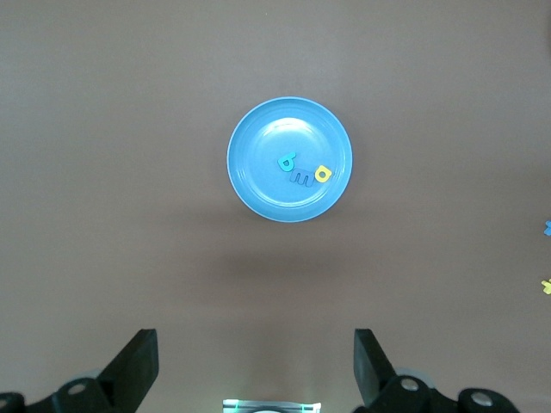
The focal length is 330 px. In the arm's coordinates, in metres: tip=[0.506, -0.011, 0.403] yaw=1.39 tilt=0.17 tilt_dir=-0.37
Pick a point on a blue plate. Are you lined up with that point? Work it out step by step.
Blue plate: pixel (289, 159)
Spot straight below the gripper: (279, 186)
Gap right in the image ≈ 0.017 m
Gap up in the image ≈ 0.044 m
Image right, in the arm's axes = (cos(yaw), sin(yaw)) = (cos(1.39), sin(1.39)) = (0.180, 0.984)
Image up, in the arm's axes = (-sin(yaw), cos(yaw)) = (-0.984, 0.180)
Move = gap right × image right + gap up × image up = 0.017 × (0.180, 0.984) + 0.044 × (-0.984, 0.180) = (-0.040, 0.025) m
Target = tip + move = (0.506, -0.011) + (-0.040, 0.025) = (0.466, 0.014) m
Distance to move = √((-0.040)² + 0.025²) = 0.047 m
Lined up (within 0.02 m)? 0.047 ≥ 0.02, so no
